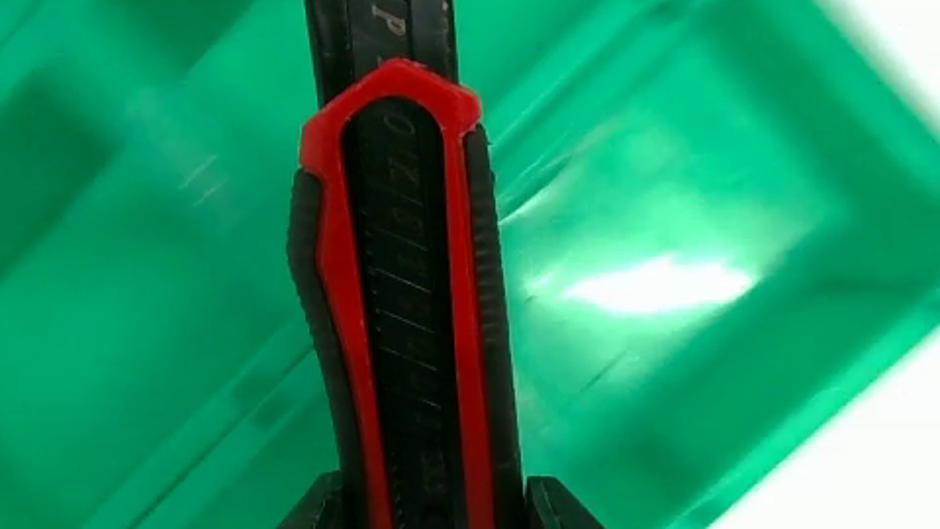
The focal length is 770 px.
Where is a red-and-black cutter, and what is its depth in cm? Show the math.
Position in the image: (396, 269)
Edges: (318, 352), (507, 332)
Span in pixels = sqrt((507 - 318)^2 + (352 - 332)^2) = 190 px
Real span: about 3.0 cm
Distance from the camera = focal length * real span / span in pixels = 770 * 3.0 / 190 = 12.2 cm
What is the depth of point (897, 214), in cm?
25.0
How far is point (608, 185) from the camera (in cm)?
28.1
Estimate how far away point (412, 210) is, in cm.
11.3
